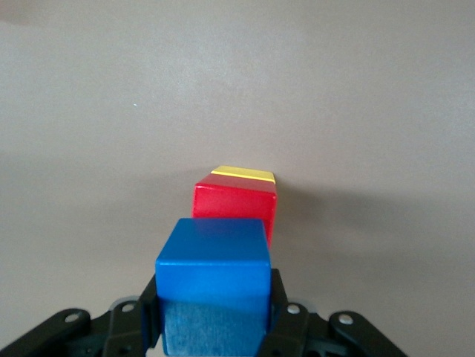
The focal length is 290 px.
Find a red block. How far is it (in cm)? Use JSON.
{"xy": [223, 196], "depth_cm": 16.7}
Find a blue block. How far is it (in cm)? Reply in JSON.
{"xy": [213, 264], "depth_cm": 12.2}
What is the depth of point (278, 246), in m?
0.270
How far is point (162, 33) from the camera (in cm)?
25.0
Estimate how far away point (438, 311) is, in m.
0.269
